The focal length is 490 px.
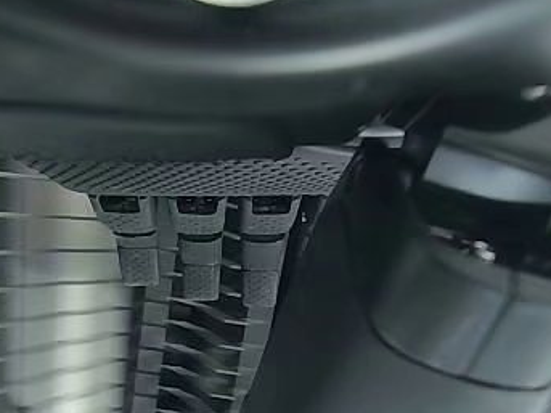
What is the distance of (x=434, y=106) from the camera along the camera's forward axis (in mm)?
57

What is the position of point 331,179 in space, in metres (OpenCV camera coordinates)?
(0.012, -0.005, 0.109)

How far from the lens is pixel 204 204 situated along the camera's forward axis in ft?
0.484

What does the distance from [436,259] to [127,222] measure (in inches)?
4.62

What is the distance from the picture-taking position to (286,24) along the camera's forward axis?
48mm

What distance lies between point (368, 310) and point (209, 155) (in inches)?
1.18

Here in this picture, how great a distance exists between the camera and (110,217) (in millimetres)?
145

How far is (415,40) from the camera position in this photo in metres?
0.048

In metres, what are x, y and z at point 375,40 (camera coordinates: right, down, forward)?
(0.009, -0.015, 0.049)

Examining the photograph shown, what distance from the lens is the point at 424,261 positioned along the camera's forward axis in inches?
2.03

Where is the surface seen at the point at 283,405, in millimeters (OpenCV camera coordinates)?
(1, 27, 62)

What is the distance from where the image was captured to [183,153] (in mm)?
66

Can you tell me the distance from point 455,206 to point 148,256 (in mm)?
130

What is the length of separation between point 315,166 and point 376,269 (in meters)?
0.053

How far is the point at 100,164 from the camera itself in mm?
90

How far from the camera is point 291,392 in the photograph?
0.062 m

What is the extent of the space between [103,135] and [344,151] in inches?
2.01
